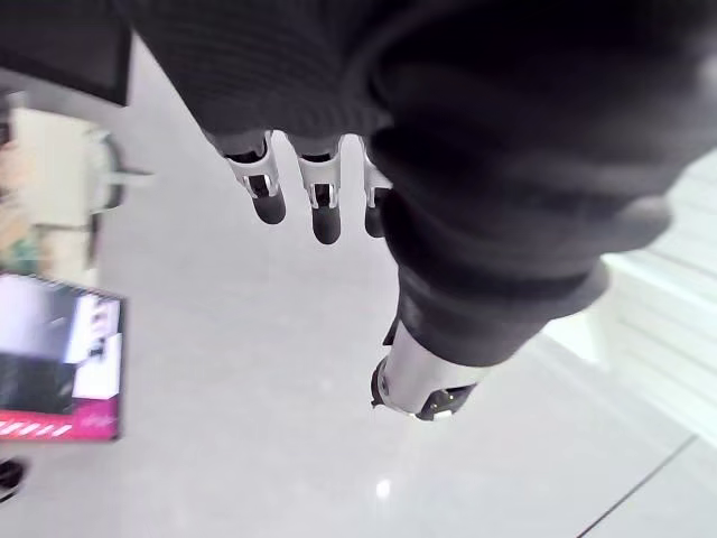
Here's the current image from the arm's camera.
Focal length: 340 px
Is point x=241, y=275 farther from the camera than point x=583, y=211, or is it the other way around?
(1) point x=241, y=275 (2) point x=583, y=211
1
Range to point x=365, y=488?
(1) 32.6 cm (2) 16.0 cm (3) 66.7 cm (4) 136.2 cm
3
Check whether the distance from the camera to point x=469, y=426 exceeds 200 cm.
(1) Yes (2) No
2
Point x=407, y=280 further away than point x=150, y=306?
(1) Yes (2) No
2
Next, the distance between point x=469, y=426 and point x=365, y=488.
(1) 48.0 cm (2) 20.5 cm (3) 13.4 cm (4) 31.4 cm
4
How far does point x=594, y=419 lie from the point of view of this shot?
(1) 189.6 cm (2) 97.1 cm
2
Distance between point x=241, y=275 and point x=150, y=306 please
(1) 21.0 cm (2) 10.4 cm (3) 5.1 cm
1
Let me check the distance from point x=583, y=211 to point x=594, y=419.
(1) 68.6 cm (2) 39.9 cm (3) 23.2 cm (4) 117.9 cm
4
